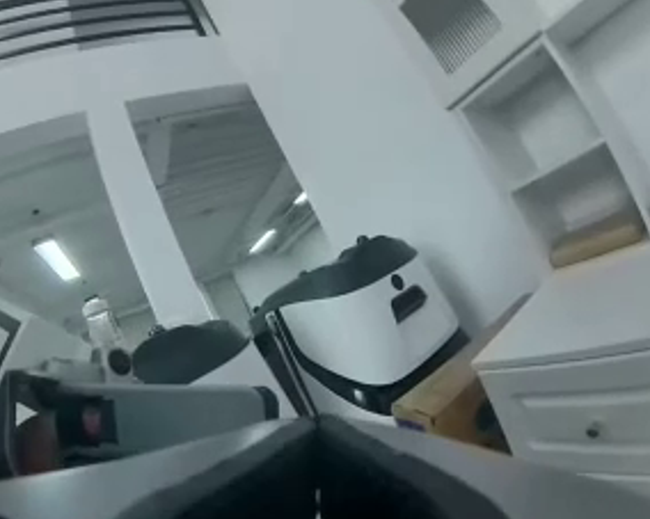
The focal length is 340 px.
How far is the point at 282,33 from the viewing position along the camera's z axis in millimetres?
1557

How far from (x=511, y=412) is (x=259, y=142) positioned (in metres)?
3.199

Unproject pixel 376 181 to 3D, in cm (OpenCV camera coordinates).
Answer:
(22.0, -33.2, 144.2)

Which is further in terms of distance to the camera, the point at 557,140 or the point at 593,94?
the point at 557,140

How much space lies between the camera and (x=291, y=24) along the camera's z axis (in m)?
1.483

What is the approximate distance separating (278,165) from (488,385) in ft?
12.221

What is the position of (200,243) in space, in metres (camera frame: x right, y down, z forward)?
(-1.838, -0.234, 4.917)

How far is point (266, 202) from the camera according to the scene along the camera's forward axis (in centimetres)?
477.4

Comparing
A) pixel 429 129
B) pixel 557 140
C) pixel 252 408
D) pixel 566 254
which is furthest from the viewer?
pixel 429 129

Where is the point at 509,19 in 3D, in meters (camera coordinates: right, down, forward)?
(0.391, -0.507, 0.593)

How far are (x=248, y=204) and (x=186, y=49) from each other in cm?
286.6

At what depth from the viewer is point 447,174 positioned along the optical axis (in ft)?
3.807

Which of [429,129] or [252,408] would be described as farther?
[429,129]

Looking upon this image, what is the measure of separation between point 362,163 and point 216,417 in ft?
4.712

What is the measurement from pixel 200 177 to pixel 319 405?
2.865 m

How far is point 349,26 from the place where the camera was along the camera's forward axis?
4.083ft

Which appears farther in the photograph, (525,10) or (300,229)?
(300,229)

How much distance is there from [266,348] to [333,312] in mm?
388

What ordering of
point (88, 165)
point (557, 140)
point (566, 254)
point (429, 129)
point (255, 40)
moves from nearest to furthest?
point (566, 254), point (557, 140), point (429, 129), point (255, 40), point (88, 165)

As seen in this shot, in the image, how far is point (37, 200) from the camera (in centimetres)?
220.8

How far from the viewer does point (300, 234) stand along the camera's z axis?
16.809ft

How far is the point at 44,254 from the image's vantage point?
2.417 metres

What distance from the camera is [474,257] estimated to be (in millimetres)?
1178
